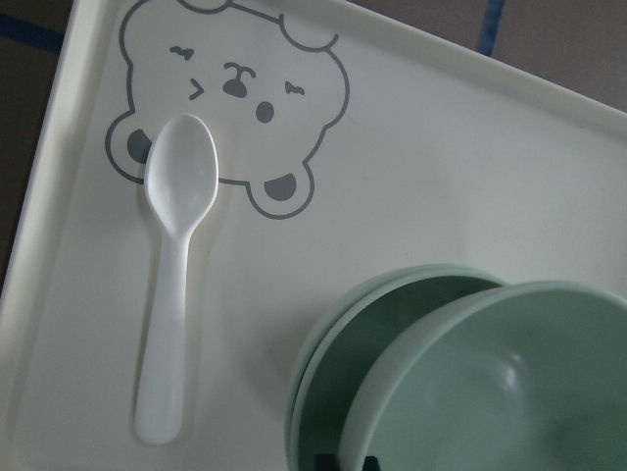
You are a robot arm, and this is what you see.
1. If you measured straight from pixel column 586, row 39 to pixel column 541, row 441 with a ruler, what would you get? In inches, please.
8.9
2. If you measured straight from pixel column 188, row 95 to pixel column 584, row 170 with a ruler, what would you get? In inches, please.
9.1
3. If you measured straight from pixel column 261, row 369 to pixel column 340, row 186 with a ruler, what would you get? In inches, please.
4.1
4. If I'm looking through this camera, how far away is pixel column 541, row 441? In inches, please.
7.7
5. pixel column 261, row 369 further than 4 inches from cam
Yes.
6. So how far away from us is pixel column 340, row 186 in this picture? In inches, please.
9.5
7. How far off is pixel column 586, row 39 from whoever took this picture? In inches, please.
10.5
